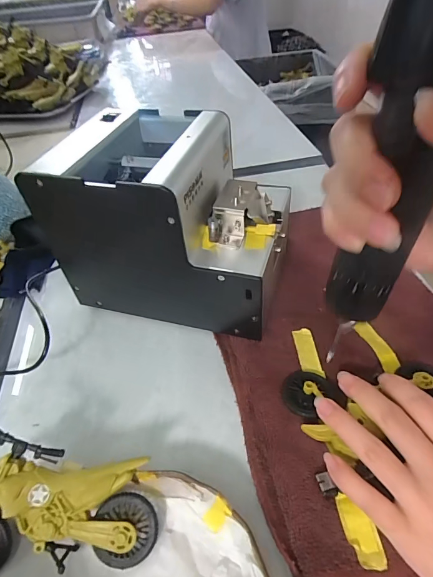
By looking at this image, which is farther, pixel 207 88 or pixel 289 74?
pixel 289 74

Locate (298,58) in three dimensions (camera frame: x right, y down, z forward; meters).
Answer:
(0.309, -0.866, 1.336)

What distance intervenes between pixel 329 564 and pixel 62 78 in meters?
0.913

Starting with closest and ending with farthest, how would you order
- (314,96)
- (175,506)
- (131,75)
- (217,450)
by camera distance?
1. (175,506)
2. (217,450)
3. (314,96)
4. (131,75)

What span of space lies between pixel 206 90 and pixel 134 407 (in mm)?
1093

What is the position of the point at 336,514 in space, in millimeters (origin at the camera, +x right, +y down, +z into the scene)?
(72, 135, 212)

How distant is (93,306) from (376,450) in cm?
26.3

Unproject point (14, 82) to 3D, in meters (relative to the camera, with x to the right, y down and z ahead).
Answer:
(-0.408, -0.417, 0.717)

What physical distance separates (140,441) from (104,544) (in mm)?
68

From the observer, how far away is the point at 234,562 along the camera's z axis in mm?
204

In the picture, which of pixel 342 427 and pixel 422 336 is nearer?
pixel 342 427

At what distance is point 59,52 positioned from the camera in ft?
2.484

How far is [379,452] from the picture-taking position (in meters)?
0.205

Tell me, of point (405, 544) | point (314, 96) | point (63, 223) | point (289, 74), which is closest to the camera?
point (405, 544)

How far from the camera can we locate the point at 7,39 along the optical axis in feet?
2.441

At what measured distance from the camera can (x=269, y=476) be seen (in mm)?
231

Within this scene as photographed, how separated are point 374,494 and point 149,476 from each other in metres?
0.134

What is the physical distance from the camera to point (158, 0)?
1.205 m

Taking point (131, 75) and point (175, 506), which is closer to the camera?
point (175, 506)

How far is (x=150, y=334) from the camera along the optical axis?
0.317 metres

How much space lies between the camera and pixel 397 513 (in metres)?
0.194

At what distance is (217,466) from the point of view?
0.804 ft

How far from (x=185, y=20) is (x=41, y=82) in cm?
81.8
